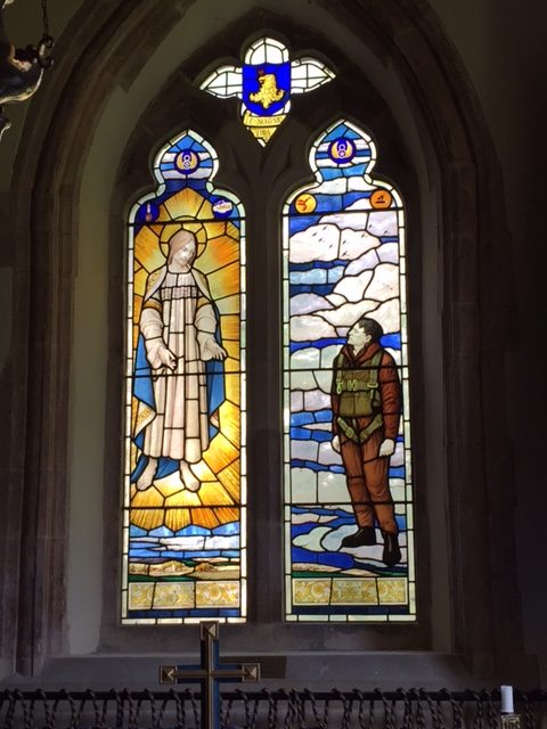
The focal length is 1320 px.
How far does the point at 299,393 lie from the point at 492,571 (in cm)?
132

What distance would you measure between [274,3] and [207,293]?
1574 millimetres

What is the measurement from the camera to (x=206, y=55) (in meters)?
6.98

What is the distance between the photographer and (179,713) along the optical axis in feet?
17.7

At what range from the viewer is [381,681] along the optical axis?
5.55 metres

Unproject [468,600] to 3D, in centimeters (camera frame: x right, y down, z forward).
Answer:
(83, 101, 562)

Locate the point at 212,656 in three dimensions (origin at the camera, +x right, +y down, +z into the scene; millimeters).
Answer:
(-202, 968, 4371)

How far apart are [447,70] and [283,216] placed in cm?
111

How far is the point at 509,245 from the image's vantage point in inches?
234

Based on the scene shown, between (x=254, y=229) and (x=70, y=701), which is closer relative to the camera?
(x=70, y=701)

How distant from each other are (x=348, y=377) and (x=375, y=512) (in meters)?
0.67

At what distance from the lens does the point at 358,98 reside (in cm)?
677

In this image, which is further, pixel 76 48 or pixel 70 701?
pixel 76 48

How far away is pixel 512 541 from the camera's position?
5641 mm

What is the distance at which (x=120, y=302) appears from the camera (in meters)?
6.57

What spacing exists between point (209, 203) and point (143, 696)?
2.60 m

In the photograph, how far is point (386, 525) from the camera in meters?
6.14

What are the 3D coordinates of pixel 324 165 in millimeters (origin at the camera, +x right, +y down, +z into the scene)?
(258, -1011, 6711)

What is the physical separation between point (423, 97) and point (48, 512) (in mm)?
2596

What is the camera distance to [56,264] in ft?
20.5
